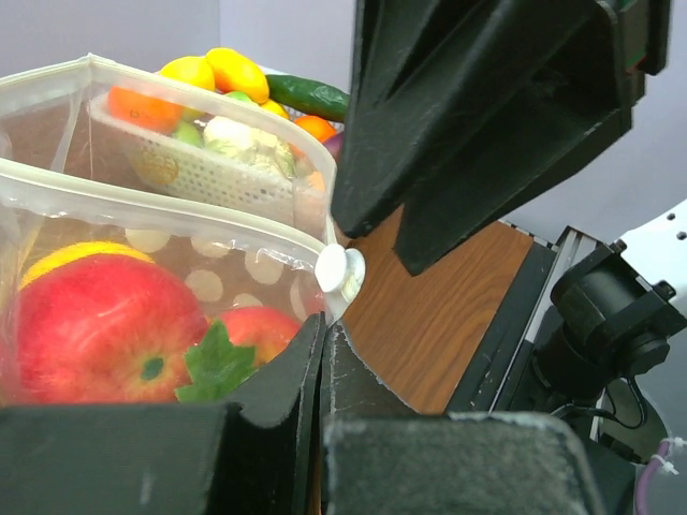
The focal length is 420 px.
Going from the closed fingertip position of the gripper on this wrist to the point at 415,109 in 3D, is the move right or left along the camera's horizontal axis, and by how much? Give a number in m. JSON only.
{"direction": "right", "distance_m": 0.025}

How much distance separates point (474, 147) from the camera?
13.5cm

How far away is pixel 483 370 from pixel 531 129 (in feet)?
1.09

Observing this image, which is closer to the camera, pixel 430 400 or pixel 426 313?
pixel 430 400

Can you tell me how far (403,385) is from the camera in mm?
386

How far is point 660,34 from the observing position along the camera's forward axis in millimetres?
112

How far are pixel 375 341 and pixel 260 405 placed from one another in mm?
347

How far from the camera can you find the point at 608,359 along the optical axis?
1.081 ft

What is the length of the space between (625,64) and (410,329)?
34.7 cm

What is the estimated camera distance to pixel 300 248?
141 millimetres

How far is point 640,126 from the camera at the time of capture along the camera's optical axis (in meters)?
0.52

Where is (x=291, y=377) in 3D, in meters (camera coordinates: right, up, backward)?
(-0.013, -0.026, -0.093)

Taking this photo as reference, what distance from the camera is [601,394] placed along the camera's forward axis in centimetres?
38.2

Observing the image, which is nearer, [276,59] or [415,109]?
[415,109]

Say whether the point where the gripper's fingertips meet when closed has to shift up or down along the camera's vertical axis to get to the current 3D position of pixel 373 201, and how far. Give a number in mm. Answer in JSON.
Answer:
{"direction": "up", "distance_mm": 40}

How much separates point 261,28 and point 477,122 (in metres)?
0.78

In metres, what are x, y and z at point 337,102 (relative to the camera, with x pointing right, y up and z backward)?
(-0.017, 0.215, -0.566)

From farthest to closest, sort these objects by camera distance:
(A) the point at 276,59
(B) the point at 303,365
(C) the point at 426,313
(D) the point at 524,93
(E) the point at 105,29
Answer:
(A) the point at 276,59 → (E) the point at 105,29 → (C) the point at 426,313 → (D) the point at 524,93 → (B) the point at 303,365

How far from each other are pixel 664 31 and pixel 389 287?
37.9 centimetres

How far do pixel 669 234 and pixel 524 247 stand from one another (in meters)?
0.29

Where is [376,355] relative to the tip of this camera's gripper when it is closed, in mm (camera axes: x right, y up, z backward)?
(33, -67, -257)

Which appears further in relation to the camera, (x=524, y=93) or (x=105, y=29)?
(x=105, y=29)

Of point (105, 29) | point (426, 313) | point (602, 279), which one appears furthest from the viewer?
point (105, 29)

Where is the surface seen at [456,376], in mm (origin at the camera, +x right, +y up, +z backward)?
(103, -111, -404)

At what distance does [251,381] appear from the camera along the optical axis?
9.0 cm

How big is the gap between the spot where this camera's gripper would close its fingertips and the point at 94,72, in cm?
17.5

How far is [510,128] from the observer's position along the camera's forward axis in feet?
0.43
